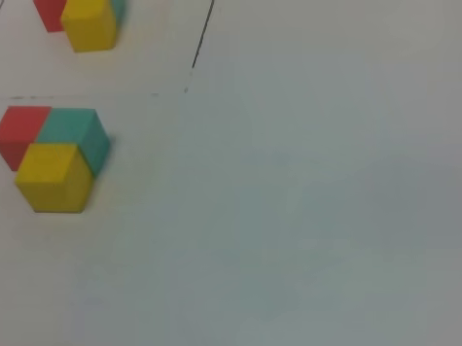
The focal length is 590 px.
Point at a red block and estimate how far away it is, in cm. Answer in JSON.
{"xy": [20, 125], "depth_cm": 44.9}
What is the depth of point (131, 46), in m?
0.56
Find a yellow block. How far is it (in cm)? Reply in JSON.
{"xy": [53, 179], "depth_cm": 41.4}
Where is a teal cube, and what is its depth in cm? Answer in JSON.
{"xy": [68, 125], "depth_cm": 44.3}
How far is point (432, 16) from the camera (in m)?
0.55
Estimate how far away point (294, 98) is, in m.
0.50
